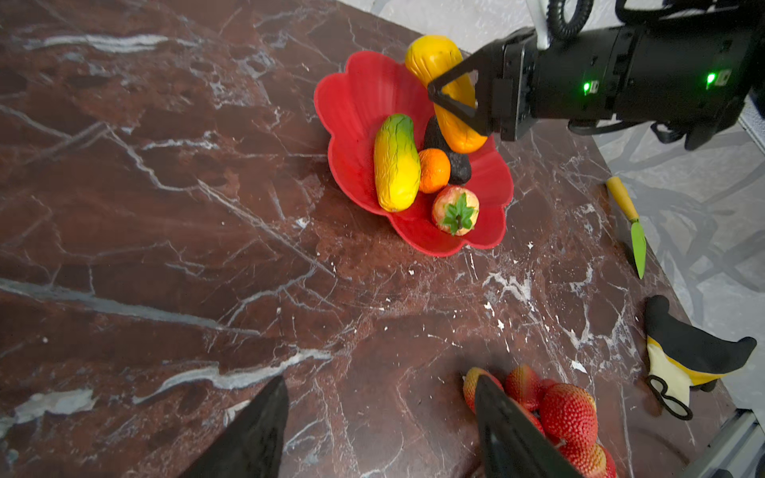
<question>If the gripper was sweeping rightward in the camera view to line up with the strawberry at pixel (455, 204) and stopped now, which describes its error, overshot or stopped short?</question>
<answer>stopped short</answer>
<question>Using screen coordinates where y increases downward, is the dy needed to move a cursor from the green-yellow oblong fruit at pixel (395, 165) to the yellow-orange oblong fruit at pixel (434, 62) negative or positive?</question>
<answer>negative</answer>
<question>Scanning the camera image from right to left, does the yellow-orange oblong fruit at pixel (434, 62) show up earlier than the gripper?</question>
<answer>yes</answer>
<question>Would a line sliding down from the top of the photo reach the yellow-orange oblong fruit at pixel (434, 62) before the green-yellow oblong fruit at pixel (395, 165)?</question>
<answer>yes</answer>
